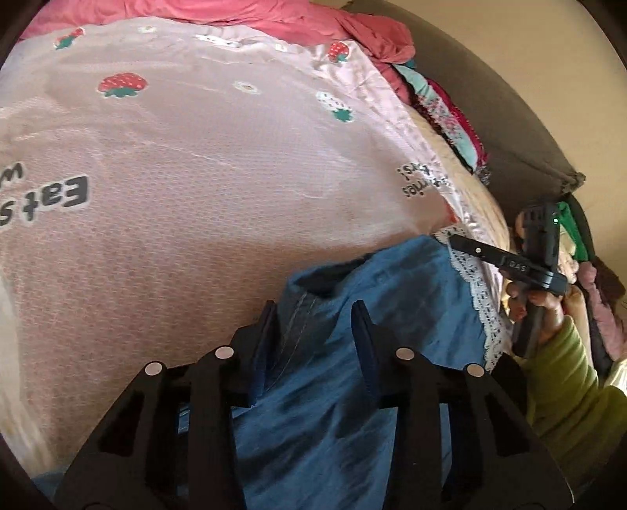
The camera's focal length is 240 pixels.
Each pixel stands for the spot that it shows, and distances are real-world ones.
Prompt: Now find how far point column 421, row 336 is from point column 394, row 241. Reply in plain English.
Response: roughly 0.108 m

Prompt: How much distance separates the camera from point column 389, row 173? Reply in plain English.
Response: Point column 389, row 173 sits about 0.310 m away.

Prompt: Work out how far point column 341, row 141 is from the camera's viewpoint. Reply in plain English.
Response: 0.284 m from the camera.

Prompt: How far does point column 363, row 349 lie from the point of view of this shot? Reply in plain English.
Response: Its depth is about 0.089 m.

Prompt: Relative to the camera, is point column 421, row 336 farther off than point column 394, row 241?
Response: No

